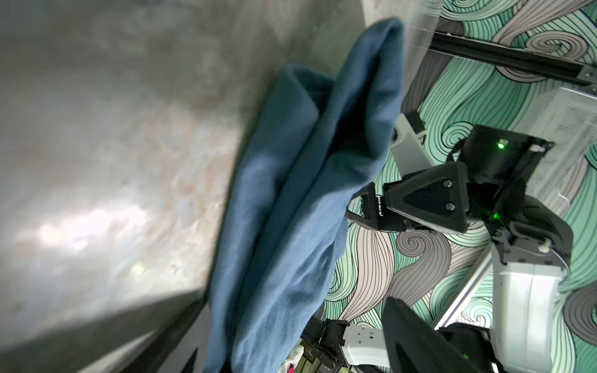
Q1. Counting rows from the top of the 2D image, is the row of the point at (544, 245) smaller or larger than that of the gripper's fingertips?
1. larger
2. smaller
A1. 2.

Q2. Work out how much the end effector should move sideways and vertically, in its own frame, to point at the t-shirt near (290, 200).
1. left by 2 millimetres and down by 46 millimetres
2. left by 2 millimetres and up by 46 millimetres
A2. 2.

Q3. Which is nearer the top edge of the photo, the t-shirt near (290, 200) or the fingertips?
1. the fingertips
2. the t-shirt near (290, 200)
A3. 2.

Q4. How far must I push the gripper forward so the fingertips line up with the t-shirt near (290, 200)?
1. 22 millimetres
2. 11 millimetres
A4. 2.

